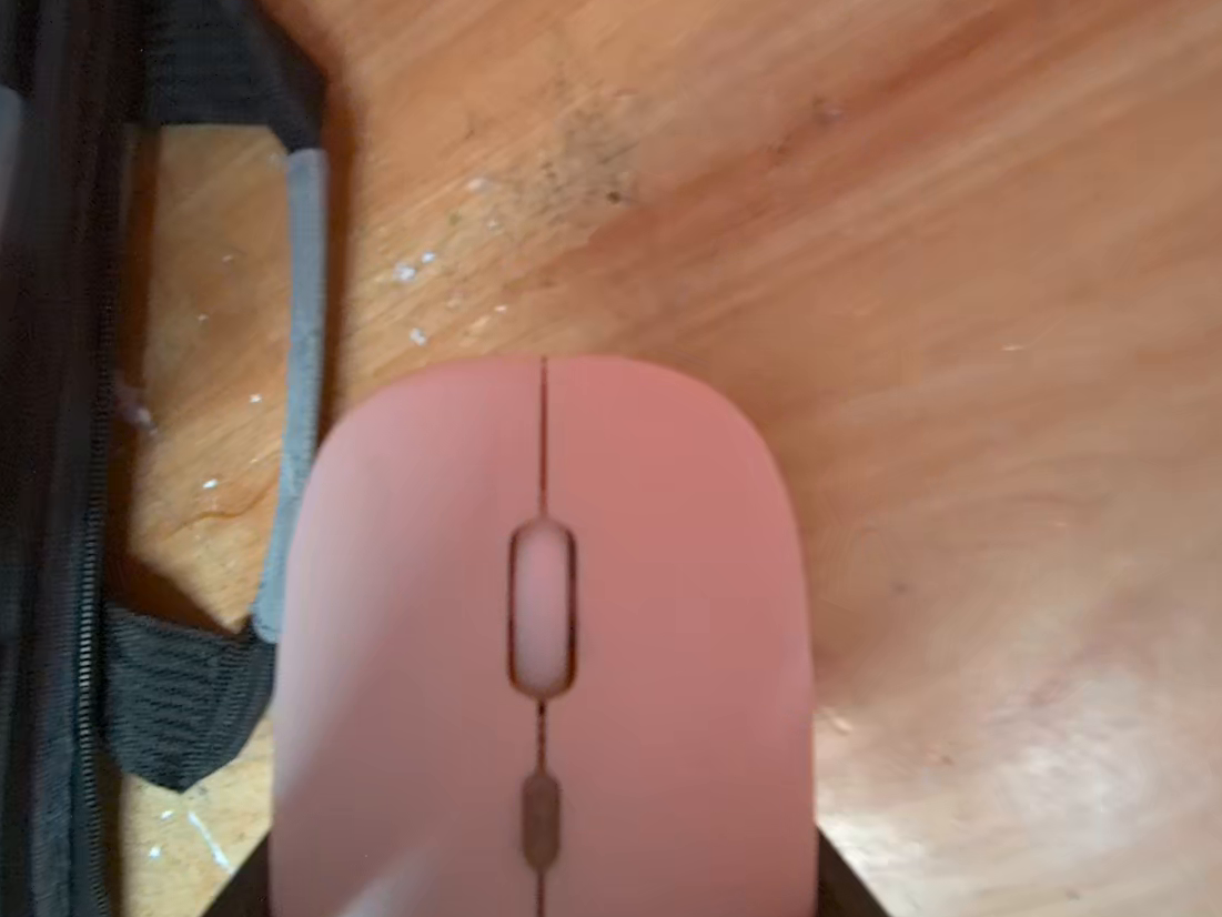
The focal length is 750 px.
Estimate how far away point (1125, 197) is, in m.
0.126
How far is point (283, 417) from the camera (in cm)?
17.8
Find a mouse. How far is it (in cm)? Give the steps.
Position in the image: (542, 852)
Edges: (273, 734), (810, 734)
Size in the image = 810 − 273 = 537 px
Actual size ≈ 5.1 cm
Distance from the camera = focal length × actual size / size in the image = 750 × 5.1 / 537 = 7.1 cm
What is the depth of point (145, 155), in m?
0.189
